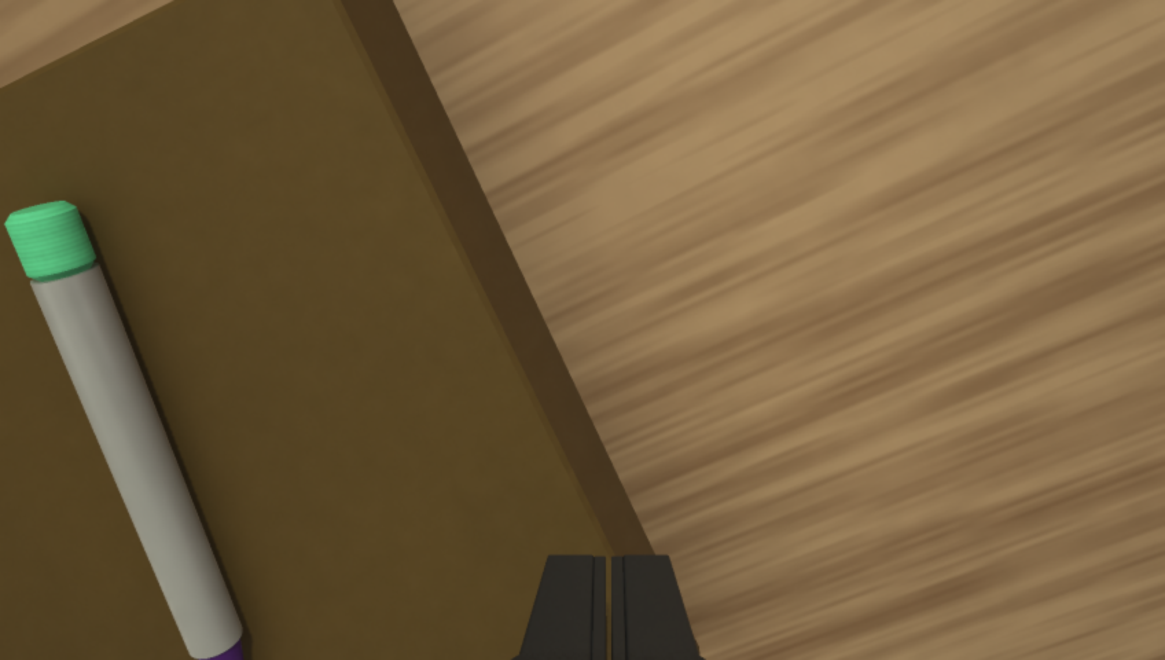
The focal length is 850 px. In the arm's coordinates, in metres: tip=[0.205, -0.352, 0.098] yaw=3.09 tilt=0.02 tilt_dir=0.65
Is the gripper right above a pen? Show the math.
Pen: at (125, 424)
Spot straight below the gripper: (610, 429)
Offset right in the image ~ -0.068 m
Offset up in the image ~ 0.021 m
Image right, in the arm's axes = (cos(yaw), sin(yaw)) = (cos(3.09), sin(3.09)) = (-0.999, 0.052)
Image up, in the arm's axes = (-sin(yaw), cos(yaw)) = (-0.052, -0.999)
Move = offset right * image right + offset up * image up = -0.068 * (-0.999, 0.052) + 0.021 * (-0.052, -0.999) = (0.067, -0.025) m
New position = tip + move = (0.205, -0.352) + (0.067, -0.025) = (0.272, -0.377) m
Distance to move = sqrt(0.067**2 + (-0.025)**2) = 0.072 m
Lined up (within 0.02 m)? 0.072 >= 0.02, so no
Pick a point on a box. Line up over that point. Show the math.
Box: at (287, 351)
Spot straight below the gripper: (610, 429)
Offset right in the image ~ -0.047 m
Offset up in the image ~ 0.029 m
Image right, in the arm's axes = (cos(yaw), sin(yaw)) = (cos(3.09), sin(3.09)) = (-0.999, 0.052)
Image up, in the arm's axes = (-sin(yaw), cos(yaw)) = (-0.052, -0.999)
Move = offset right * image right + offset up * image up = -0.047 * (-0.999, 0.052) + 0.029 * (-0.052, -0.999) = (0.045, -0.031) m
New position = tip + move = (0.205, -0.352) + (0.045, -0.031) = (0.250, -0.383) m
Distance to move = sqrt(0.045**2 + (-0.031)**2) = 0.055 m
Already lined up (within 0.02 m)? 0.055 >= 0.02, so no
